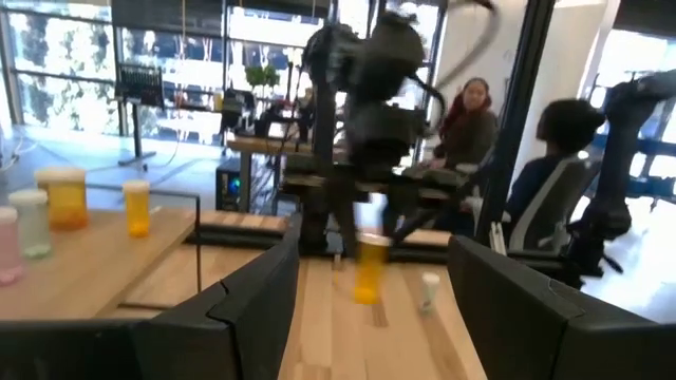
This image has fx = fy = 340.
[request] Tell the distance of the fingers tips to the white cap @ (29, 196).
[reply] approx 36.7 cm
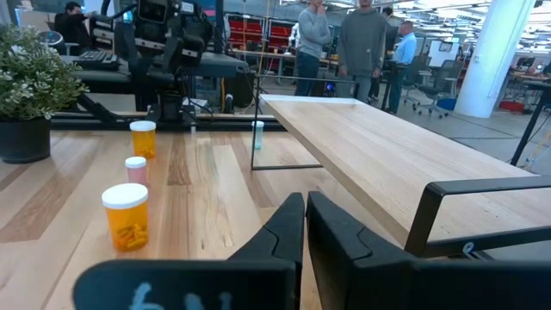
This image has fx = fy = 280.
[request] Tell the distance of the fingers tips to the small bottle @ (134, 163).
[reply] approx 35.2 cm
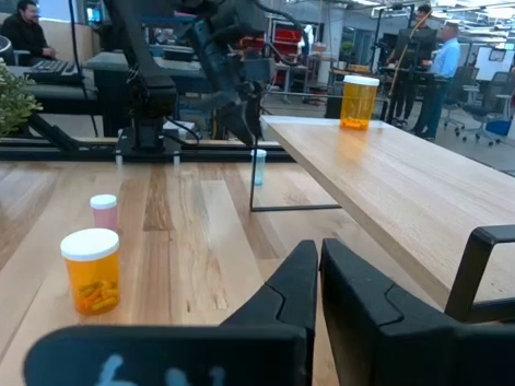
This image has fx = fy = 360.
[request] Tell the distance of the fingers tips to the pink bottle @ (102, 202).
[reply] approx 35.2 cm
